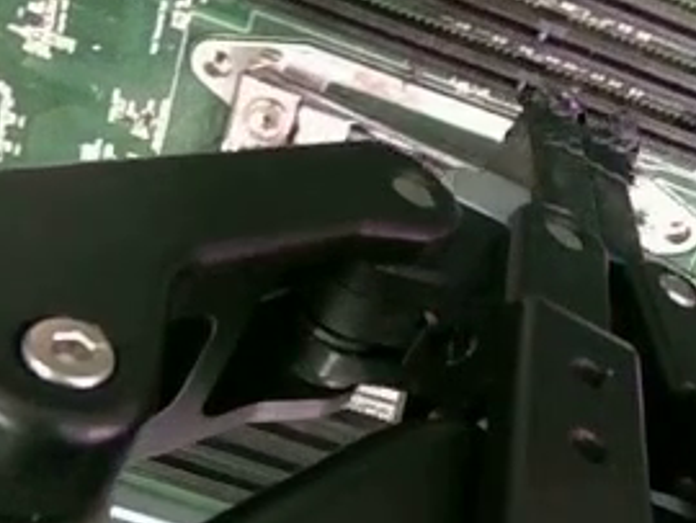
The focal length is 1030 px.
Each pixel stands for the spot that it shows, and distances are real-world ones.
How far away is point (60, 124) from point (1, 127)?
12 millimetres

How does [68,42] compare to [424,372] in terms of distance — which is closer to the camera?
[424,372]

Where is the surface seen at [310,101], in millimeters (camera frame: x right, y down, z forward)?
(-6, -29, 189)

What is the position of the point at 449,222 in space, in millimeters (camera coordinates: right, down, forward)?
(11, -4, 110)

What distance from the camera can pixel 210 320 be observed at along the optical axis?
3.79 inches

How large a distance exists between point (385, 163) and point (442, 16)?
7.2 cm

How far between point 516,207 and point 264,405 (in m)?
0.042

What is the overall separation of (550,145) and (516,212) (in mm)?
27

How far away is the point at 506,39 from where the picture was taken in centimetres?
18.0

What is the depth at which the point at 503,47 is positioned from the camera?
181mm

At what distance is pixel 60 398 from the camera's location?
2.81 inches

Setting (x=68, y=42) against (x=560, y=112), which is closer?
(x=560, y=112)

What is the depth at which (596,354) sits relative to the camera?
9.2 cm

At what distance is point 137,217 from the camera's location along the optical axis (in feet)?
0.296

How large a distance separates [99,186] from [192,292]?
0.48 inches

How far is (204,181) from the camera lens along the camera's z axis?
3.87 inches

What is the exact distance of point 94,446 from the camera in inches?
2.82

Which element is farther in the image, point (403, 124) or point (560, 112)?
point (403, 124)

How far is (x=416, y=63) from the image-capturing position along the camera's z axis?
0.597ft

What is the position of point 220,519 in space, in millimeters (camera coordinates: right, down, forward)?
(-9, 18, 73)

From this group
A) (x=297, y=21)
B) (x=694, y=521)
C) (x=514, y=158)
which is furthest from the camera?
(x=297, y=21)

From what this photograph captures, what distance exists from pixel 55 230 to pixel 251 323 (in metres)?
0.030

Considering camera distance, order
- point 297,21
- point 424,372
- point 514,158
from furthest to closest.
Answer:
point 297,21 → point 514,158 → point 424,372
